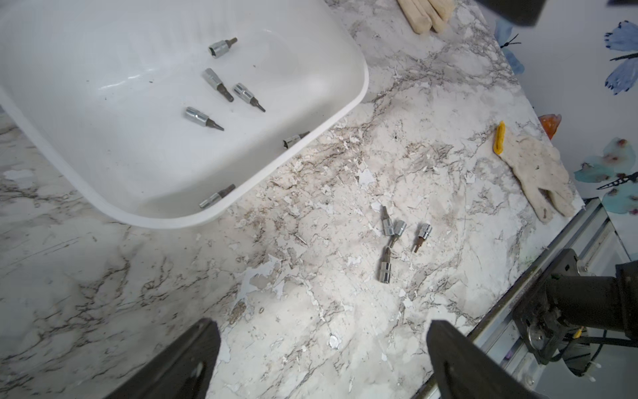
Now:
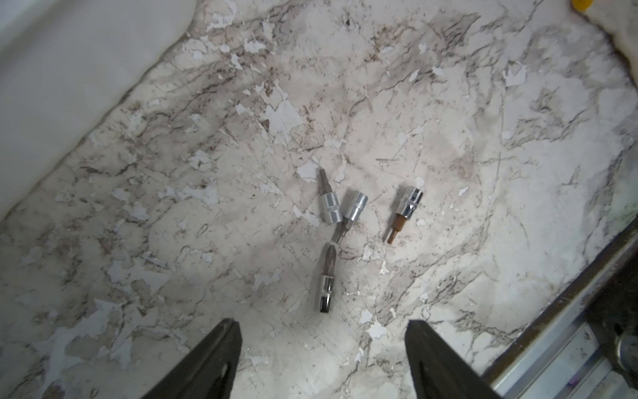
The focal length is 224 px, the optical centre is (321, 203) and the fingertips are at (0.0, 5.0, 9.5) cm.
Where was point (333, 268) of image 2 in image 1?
[389, 259]
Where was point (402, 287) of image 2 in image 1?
[420, 279]
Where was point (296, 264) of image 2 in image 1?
[369, 255]
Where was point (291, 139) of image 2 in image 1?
[368, 188]
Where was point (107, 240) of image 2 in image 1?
[278, 222]
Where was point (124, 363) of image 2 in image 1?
[279, 295]
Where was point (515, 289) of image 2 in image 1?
[476, 293]
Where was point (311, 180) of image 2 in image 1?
[377, 211]
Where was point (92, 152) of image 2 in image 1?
[276, 175]
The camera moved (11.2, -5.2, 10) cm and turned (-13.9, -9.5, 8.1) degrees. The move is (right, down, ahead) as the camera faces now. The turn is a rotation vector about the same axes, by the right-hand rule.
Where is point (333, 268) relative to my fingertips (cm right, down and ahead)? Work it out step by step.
Match in image 1: (389, 259)
Lens distortion: small
With the camera's turn undone = (389, 259) rotated by (13.9, 9.5, -8.1) degrees = (434, 192)
Shift in x = 434 − 333 = 101 px
Pixels from centre = 434 − 321 = 113 px
Depth = (focal length × move right − pixels from centre × move ahead) ÷ shift = (224 × 11.2 − 113 × 10) ÷ 101 = (2508.8 − 1130) ÷ 101 = 1378.8 ÷ 101 = 13.7 cm
Right of the camera ≈ 0.7 cm
Down from the camera ≈ 3.7 cm
Offset = (right, down, depth) − fingertips = (0.7, 3.7, 13.7) − (0.0, 5.0, 9.5) = (0.7, -1.3, 4.2) cm
Between the fingers? no
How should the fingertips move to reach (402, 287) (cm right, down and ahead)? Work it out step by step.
Match in image 1: (420, 279)
Lens distortion: small
With the camera's turn undone = (420, 279) rotated by (13.9, 9.5, -8.1) degrees = (469, 209)
Shift in y = 209 − 287 = -78 px
Pixels from centre = 209 − 203 = 6 px
Depth = (focal length × move down − pixels from centre × move ahead) ÷ shift = (224 × (-5.2) − 6 × 10) ÷ (-78) = (-1164.8 − 60) ÷ (-78) = -1224.8 ÷ (-78) = 15.7 cm
Right of the camera ≈ 5.6 cm
Down from the camera ≈ 5.5 cm
Offset = (right, down, depth) − fingertips = (5.6, 5.5, 15.7) − (0.0, 5.0, 9.5) = (5.6, 0.5, 6.2) cm
Between the fingers? no
